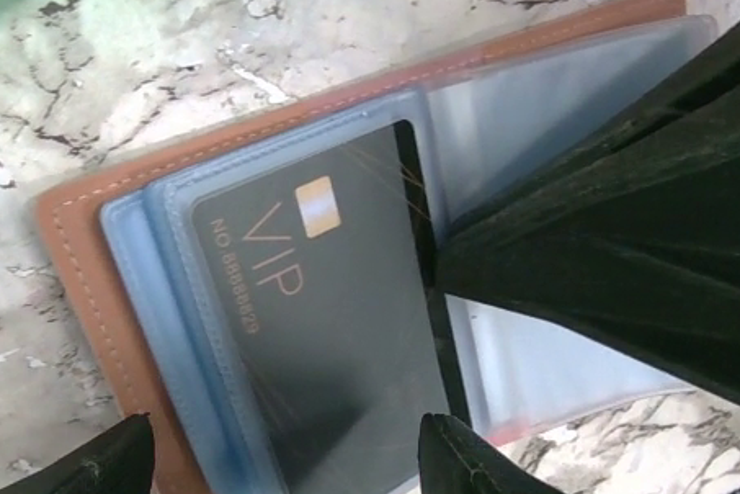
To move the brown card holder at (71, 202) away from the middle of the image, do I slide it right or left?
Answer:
Left
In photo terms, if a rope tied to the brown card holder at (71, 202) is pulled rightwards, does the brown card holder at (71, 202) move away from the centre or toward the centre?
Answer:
Toward the centre
